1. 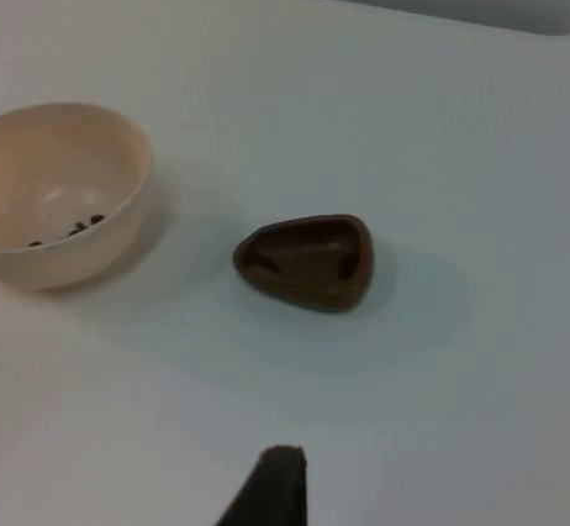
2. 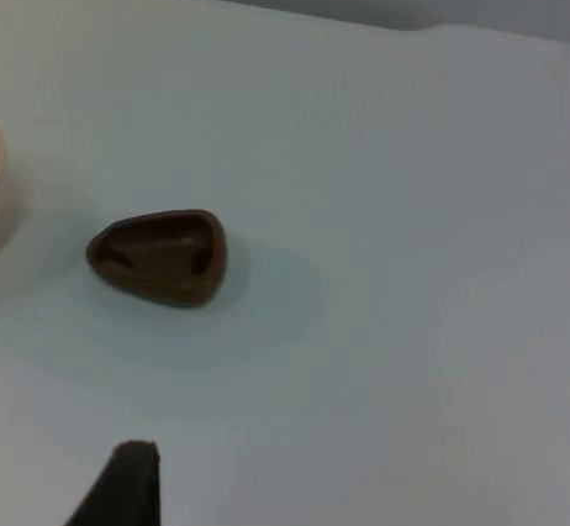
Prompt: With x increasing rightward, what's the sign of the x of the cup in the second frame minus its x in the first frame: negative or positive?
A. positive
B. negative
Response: B

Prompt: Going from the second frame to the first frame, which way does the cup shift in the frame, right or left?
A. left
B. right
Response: B

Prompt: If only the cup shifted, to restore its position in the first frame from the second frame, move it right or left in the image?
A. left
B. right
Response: B

